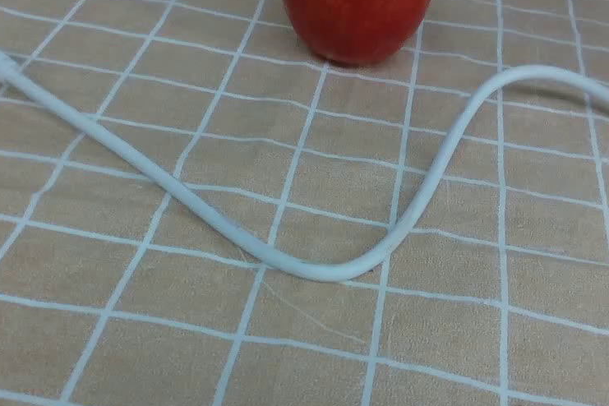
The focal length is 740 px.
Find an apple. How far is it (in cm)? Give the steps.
Position in the image: (354, 16)
Opposite edges: (291, 23), (420, 23)
Size in pixels = 420 - 291 = 129 px
True size ~ 6.5 cm
Distance = focal length * true size / size in pixels = 740 * 6.5 / 129 = 37.3 cm
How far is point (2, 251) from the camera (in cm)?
25.8
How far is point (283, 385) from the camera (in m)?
0.24
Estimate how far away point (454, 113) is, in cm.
37.8
